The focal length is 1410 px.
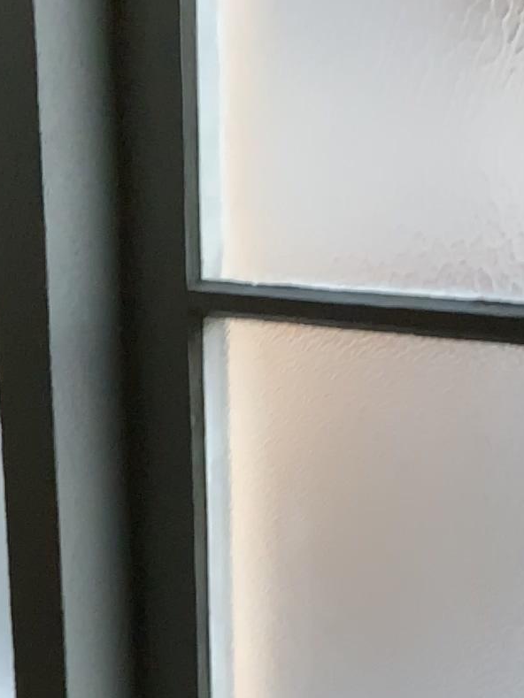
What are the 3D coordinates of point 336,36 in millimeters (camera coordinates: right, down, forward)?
(93, -389, 1819)

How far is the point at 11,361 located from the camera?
2.07 metres

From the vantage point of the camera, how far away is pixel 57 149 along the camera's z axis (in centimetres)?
202

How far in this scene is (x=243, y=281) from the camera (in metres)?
2.03

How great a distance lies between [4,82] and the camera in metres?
2.01

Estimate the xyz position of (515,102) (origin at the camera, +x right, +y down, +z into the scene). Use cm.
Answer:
(29, -28, 167)

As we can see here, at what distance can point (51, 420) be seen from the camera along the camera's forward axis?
2.05 metres

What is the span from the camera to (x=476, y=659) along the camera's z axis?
1.79 meters

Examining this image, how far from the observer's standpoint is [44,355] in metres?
2.04

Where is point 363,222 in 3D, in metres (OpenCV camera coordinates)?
(0.13, -0.16, 1.83)

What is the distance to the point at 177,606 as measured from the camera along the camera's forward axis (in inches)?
85.5

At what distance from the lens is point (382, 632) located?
189 cm
